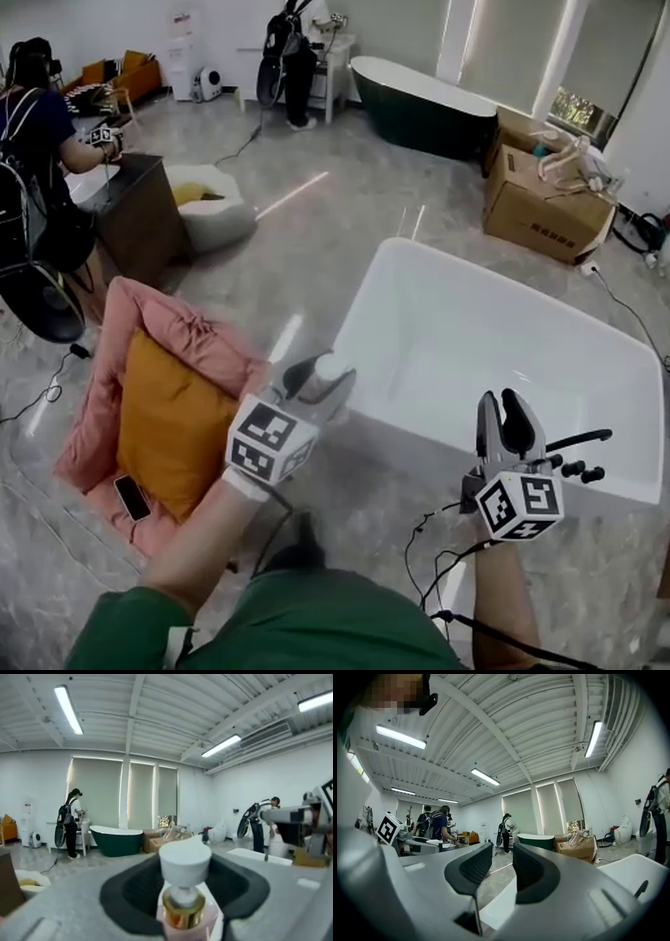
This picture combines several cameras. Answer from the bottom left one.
At what distance from the camera does point (267, 757) appear in feet?
7.4
distance camera point (214, 702)
Report lengths in feet.
4.6
Please compute the straight-line distance between point (95, 758) and point (267, 757). Report lengths in feet.
16.9
Find the depth of point (165, 749). Report lengths in feet.
10.9
Let me know the depth of point (193, 787). Report lengths in feet.
13.6
How much is the distance from point (214, 702) to point (146, 709) in feet?
4.4
